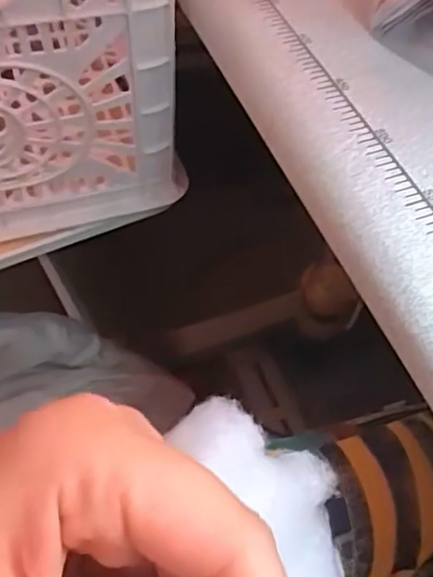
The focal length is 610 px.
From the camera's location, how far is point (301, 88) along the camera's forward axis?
36.2 cm

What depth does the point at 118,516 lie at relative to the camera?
12.0cm

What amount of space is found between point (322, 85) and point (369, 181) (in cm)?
8.3

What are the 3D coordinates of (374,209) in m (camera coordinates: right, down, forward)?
(0.081, -0.041, 0.306)

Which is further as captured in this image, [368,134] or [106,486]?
[368,134]

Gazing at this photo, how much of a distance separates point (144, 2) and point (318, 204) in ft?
0.720

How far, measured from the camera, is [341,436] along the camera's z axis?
410 mm

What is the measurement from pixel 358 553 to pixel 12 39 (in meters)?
0.406

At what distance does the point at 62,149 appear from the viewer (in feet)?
1.731

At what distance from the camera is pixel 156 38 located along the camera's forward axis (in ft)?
1.526

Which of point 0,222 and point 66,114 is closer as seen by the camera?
point 66,114

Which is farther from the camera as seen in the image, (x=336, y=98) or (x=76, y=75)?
(x=76, y=75)

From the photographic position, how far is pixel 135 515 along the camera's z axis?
0.119 metres

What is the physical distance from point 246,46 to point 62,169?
0.215m

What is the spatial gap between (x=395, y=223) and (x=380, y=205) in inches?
0.56

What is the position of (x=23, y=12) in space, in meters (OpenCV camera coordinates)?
(-0.128, -0.185, 0.420)

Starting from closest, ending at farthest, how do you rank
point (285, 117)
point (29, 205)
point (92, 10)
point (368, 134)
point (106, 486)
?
point (106, 486)
point (368, 134)
point (285, 117)
point (92, 10)
point (29, 205)

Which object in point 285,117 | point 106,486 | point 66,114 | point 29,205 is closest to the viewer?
point 106,486

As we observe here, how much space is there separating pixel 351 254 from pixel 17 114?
30.1 cm

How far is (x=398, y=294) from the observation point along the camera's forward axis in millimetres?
286

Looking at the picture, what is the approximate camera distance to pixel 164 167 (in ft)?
1.892

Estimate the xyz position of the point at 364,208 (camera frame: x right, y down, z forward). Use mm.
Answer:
(77, -41, 309)

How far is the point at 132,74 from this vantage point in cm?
48.6
